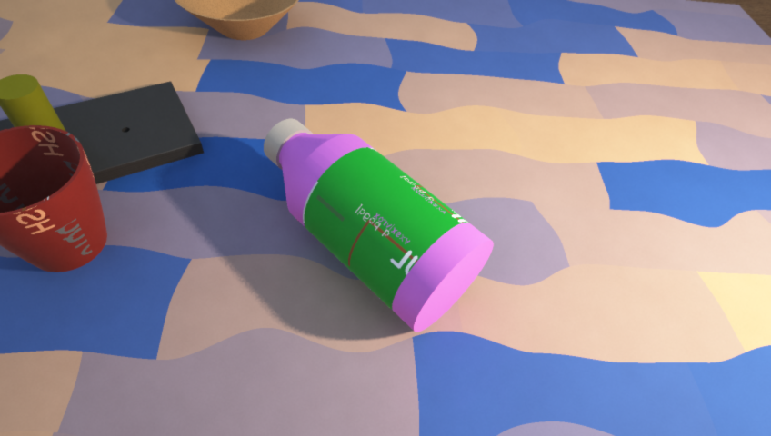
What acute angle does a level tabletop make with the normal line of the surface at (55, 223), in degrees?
Around 7 deg
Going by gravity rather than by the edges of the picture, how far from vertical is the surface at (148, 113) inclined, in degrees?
Around 90 deg
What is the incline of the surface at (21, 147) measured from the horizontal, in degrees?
Around 84 deg
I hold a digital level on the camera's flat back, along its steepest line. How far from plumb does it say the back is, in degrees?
Around 51 deg
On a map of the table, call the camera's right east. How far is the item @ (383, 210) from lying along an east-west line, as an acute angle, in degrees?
Around 45 deg
